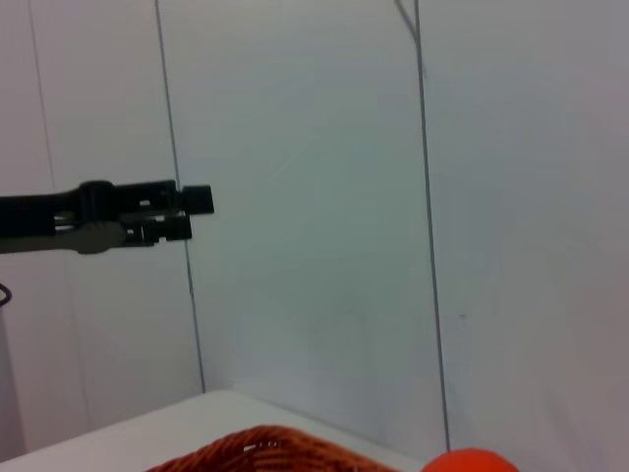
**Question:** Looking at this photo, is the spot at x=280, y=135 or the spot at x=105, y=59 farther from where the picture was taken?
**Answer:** the spot at x=105, y=59

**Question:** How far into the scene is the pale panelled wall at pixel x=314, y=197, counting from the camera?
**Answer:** 58.2 cm

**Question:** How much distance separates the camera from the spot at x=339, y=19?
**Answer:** 53.5 cm

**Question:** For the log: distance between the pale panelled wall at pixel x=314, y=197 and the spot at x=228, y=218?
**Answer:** 14.1 cm

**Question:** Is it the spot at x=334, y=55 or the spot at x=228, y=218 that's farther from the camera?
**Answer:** the spot at x=228, y=218

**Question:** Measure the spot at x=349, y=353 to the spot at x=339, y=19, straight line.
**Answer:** 31.1 cm

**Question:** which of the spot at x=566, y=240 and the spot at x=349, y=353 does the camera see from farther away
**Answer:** the spot at x=349, y=353

